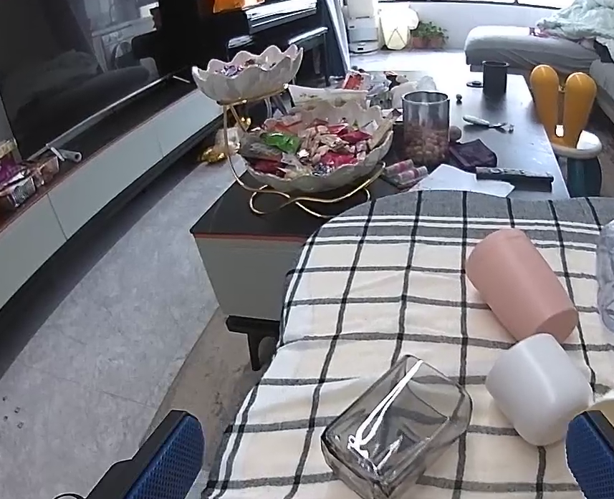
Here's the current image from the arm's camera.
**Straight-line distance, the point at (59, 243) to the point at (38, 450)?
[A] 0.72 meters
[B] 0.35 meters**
A

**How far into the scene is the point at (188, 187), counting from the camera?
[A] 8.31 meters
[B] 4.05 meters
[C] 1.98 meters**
C

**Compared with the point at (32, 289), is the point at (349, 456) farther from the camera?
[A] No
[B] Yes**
A

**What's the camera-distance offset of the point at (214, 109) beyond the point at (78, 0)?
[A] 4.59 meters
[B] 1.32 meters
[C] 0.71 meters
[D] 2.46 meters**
C

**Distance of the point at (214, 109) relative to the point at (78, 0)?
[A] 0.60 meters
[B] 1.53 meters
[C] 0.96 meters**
C

